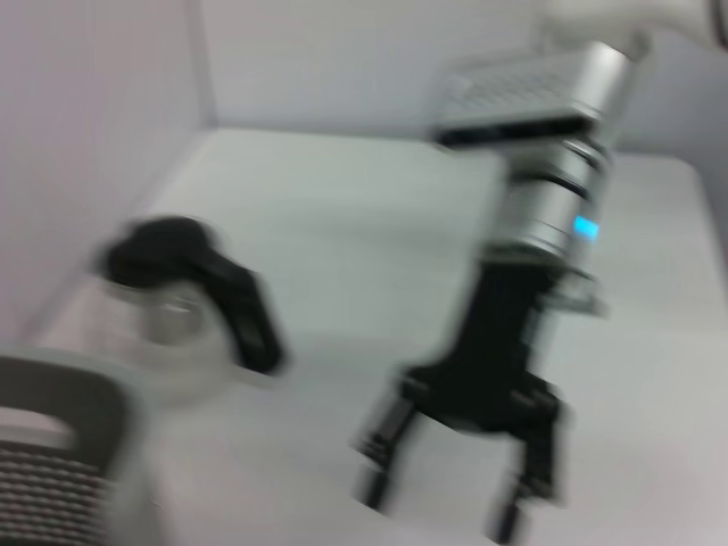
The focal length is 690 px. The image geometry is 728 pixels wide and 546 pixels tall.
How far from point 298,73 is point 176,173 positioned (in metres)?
0.187

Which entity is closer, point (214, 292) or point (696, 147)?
point (214, 292)

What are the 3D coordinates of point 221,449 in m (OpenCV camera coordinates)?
(-0.097, 0.125, 0.501)

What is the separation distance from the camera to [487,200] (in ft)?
2.417

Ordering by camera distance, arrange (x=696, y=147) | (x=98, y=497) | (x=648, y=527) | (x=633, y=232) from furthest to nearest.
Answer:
(x=696, y=147)
(x=633, y=232)
(x=648, y=527)
(x=98, y=497)

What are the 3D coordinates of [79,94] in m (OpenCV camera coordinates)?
(-0.250, -0.164, 0.630)

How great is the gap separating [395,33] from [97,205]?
372 millimetres

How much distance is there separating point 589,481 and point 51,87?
52.4 cm

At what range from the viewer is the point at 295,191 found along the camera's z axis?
762 millimetres

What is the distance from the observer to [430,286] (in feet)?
2.077

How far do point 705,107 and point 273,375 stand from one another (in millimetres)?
571

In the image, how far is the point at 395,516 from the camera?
456 millimetres

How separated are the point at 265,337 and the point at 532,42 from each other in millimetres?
472

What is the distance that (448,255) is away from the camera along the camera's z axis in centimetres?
66.6

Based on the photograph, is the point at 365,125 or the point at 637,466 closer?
the point at 637,466

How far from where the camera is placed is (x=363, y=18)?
77.3 centimetres

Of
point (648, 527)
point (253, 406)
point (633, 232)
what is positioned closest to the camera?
point (648, 527)

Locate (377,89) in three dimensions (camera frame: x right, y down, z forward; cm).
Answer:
(2.4, -22.4, 82.7)

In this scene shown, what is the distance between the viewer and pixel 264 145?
842 mm

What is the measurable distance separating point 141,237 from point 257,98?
1.318ft

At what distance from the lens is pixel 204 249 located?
19.32 inches

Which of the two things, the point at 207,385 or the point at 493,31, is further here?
the point at 493,31

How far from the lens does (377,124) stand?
85.8cm
